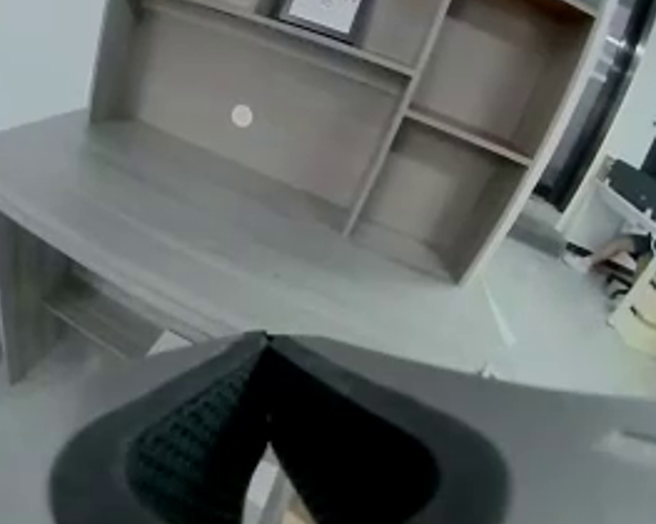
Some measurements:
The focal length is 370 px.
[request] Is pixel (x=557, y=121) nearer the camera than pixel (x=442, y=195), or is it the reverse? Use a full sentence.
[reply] In this photo, of pixel (x=557, y=121) and pixel (x=442, y=195), the one closer to the camera is pixel (x=557, y=121).
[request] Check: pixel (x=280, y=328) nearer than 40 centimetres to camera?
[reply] no
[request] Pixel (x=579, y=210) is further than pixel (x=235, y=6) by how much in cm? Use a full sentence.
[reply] Subtracting the depth of pixel (x=235, y=6) from that of pixel (x=579, y=210) gives 216.6 centimetres.
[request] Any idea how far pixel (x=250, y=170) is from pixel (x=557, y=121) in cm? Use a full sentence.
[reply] The direct distance between pixel (x=250, y=170) and pixel (x=557, y=121) works out to 62.9 centimetres.
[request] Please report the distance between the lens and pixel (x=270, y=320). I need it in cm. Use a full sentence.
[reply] Seen from the camera, pixel (x=270, y=320) lies at a depth of 51.2 centimetres.
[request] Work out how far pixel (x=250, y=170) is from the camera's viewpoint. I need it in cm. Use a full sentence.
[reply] Seen from the camera, pixel (x=250, y=170) lies at a depth of 82.6 centimetres.
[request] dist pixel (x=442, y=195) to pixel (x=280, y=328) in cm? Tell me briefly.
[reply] Straight-line distance, pixel (x=442, y=195) to pixel (x=280, y=328): 50.3 centimetres.
